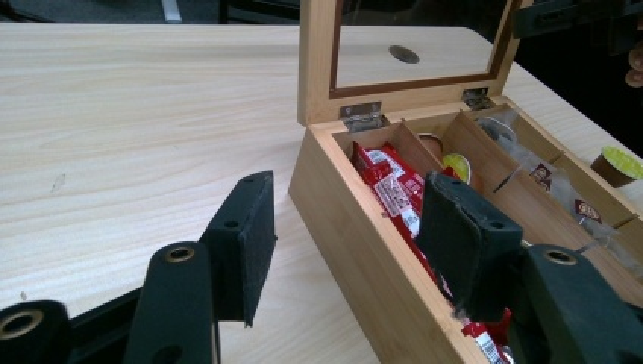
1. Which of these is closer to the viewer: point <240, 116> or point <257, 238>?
Point <257, 238>.
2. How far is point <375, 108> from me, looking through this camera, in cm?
24.9 centimeters.
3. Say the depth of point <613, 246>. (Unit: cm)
25.8 centimeters.
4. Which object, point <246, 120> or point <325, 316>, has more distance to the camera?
Point <246, 120>.
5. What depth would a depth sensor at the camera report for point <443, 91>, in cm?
28.2 centimeters.
